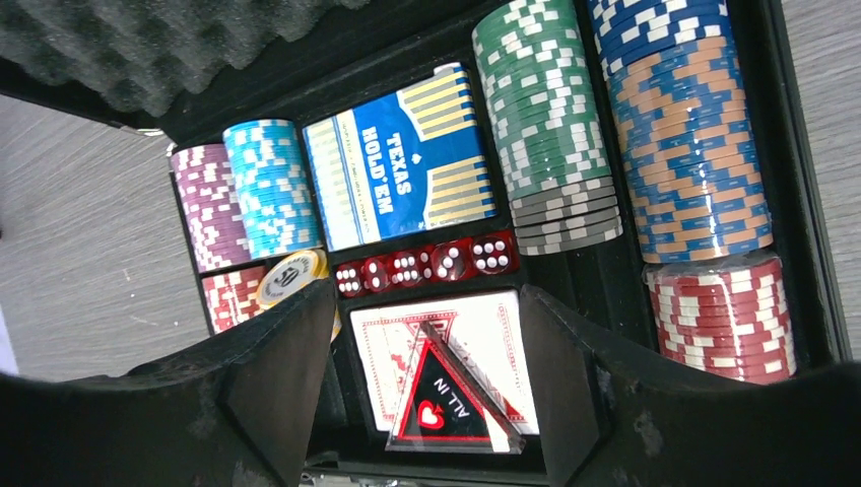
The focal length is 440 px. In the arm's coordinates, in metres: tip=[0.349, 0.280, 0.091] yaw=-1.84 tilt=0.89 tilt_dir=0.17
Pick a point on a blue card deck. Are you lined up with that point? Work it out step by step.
Blue card deck: pixel (401, 183)
Where the gripper would land, going straight down: (478, 272)
Offset right in the image ≈ -0.037 m
Offset up in the image ≈ 0.039 m
Image right, in the arm's axes = (cos(yaw), sin(yaw)) = (cos(-1.84), sin(-1.84)) = (-0.266, -0.964)
Image up, in the arm's axes = (-sin(yaw), cos(yaw)) = (0.964, -0.266)
Move = offset right × image right + offset up × image up = -0.037 × (-0.266, -0.964) + 0.039 × (0.964, -0.266) = (0.047, 0.025) m
New position = tip + move = (0.349, 0.280) + (0.047, 0.025) = (0.396, 0.305) m
Length of the move = √(0.047² + 0.025²) = 0.053 m
Lined up (within 0.02 m)? 0.053 ≥ 0.02, so no
